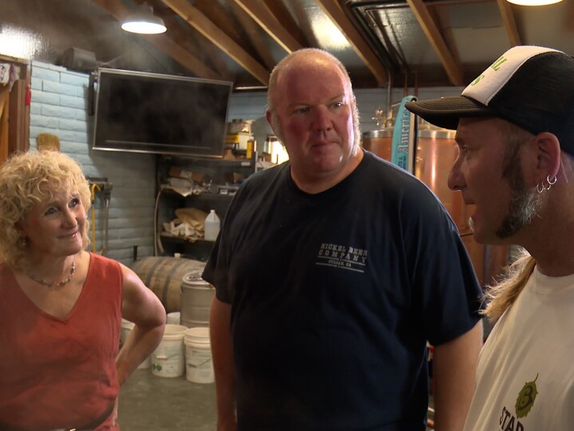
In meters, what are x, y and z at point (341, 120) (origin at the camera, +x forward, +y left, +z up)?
(1.64, -0.15, 0.26)

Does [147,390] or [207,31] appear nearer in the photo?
[147,390]

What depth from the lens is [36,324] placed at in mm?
1857

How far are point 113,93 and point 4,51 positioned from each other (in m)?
1.16

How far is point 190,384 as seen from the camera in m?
4.92

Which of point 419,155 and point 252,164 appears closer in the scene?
point 419,155

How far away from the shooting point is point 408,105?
3.96ft

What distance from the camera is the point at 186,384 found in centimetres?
492

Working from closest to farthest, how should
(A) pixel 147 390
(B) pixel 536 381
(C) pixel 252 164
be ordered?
1. (B) pixel 536 381
2. (A) pixel 147 390
3. (C) pixel 252 164

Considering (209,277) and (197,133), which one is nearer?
(209,277)

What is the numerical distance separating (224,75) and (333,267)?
21.8ft

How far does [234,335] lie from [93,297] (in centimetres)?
54

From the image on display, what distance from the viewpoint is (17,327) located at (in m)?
1.83

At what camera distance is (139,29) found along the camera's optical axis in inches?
230

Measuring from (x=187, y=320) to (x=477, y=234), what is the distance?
477cm

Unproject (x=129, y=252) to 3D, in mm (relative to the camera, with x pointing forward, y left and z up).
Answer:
(7261, 1867, -439)

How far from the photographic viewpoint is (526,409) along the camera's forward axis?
2.95 feet

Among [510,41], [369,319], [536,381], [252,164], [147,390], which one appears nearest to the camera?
[536,381]

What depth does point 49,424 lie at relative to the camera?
5.91 ft

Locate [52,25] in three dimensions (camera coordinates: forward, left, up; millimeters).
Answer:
(6260, 2392, 1935)

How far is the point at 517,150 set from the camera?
96 cm

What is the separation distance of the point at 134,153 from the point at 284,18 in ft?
7.95

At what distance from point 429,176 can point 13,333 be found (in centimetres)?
375
